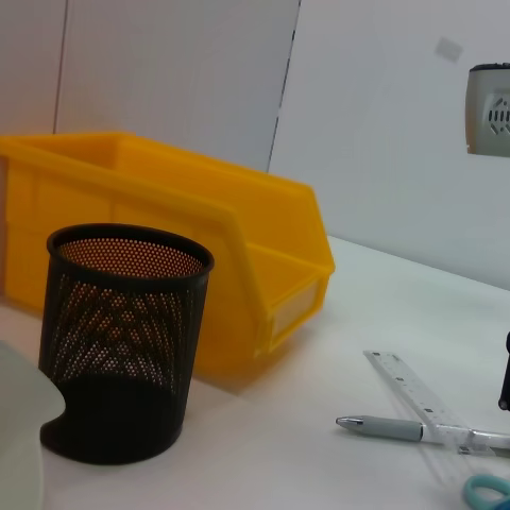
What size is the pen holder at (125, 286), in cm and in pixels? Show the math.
Physical size ≈ 12.9 cm
Edge pixels: (115, 464), (132, 226)
Size in pixels = √((132 − 115)² + (464 − 226)²) = 239 px
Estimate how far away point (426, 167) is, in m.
0.821
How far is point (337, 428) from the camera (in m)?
0.415
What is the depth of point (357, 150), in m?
0.840
